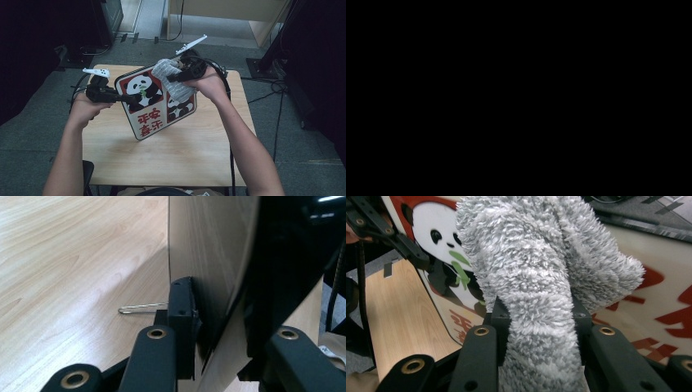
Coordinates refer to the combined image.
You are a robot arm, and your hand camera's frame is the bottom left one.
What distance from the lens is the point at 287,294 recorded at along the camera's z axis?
0.160ft

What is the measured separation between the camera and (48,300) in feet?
0.985

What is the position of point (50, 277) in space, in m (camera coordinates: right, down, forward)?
(-0.162, -0.021, 0.318)

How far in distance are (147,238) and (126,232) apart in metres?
0.037

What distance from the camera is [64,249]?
1.152 ft

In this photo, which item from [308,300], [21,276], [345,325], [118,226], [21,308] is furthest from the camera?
[345,325]

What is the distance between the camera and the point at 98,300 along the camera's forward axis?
323 mm

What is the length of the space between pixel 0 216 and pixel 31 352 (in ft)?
0.714

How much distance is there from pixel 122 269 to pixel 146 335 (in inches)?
11.86

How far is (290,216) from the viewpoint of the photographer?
0.039 metres

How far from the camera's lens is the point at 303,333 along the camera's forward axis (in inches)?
2.97

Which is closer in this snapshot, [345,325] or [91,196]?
[91,196]

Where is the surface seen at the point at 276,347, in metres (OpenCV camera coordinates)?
(0.031, 0.016, 0.069)

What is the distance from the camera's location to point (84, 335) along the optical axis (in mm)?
290

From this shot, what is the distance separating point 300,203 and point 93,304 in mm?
308

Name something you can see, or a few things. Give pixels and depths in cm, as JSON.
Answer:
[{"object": "thin panel", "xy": [209, 262], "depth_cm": 7.9}]

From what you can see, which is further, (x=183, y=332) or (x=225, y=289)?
(x=183, y=332)

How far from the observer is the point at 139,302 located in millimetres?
342
